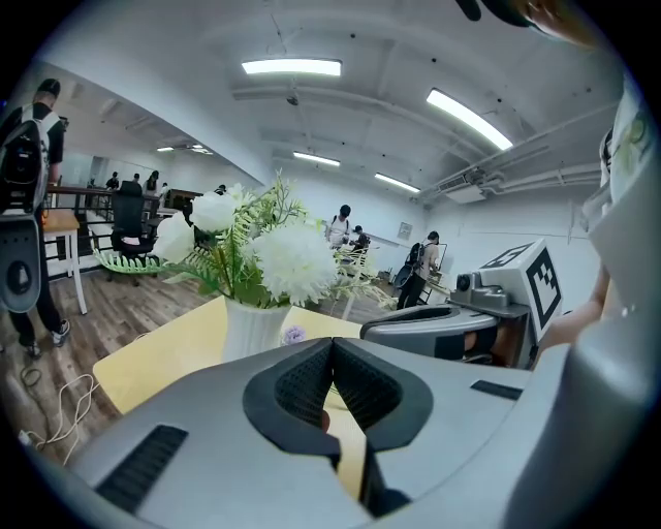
- Determine the additional camera distance of the point at (404, 156) over the point at (194, 304).
(1) 2.07 m
(2) 8.75 m
(3) 4.26 m
- 1
- Figure out whether the point at (386, 248) or the point at (296, 144) is nearer the camera.
(1) the point at (386, 248)
(2) the point at (296, 144)
- 2
- So how far is the point at (353, 307) from the point at (386, 248)?
(1) 1.17 m
(2) 2.03 m
(3) 3.51 m
- 3
